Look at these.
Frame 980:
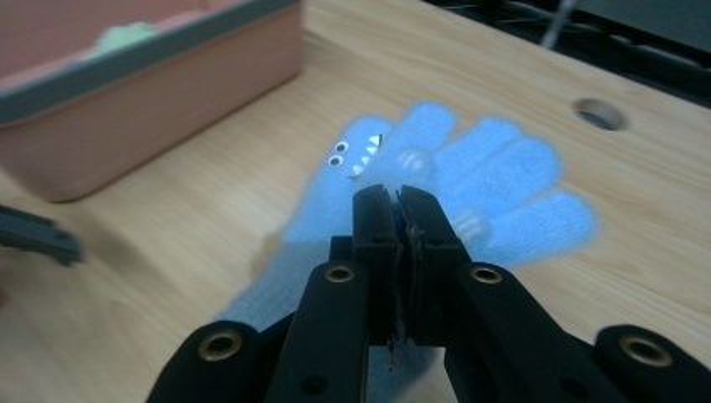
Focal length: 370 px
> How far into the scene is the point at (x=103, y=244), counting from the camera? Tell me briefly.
About 23.0 centimetres.
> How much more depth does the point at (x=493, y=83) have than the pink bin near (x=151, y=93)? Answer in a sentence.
The gap is 13.1 centimetres.
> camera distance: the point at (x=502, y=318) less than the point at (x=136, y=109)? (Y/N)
Y
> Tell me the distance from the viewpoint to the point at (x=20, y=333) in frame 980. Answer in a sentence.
I'd estimate 19.4 centimetres.
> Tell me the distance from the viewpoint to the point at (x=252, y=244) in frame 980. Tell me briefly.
Roughly 23.7 centimetres from the viewpoint.
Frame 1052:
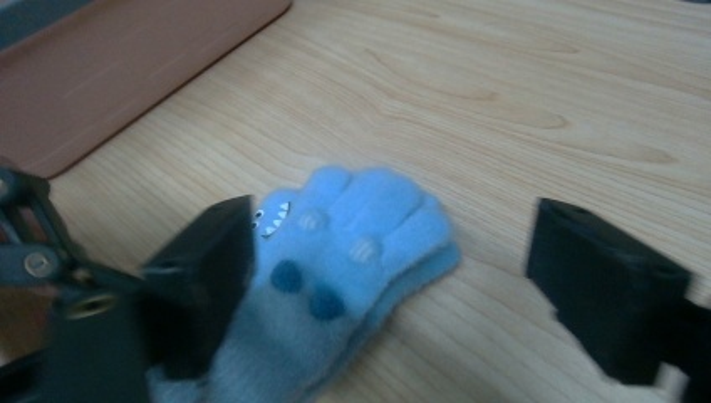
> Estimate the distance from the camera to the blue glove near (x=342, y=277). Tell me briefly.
14.5 centimetres or so.
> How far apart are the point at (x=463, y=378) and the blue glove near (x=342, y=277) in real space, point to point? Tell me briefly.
roughly 6.0 centimetres
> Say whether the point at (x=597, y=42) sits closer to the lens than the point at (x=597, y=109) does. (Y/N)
N
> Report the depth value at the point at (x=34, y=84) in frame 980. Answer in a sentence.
The depth is 18.6 centimetres.
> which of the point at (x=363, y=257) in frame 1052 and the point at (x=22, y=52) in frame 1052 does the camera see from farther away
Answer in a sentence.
The point at (x=22, y=52) in frame 1052 is more distant.
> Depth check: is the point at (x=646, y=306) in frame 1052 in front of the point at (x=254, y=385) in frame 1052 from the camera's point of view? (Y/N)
Y
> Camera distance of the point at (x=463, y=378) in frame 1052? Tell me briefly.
Roughly 13.9 centimetres.
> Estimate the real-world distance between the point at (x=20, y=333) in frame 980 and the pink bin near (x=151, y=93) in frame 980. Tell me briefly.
Approximately 15.6 centimetres.
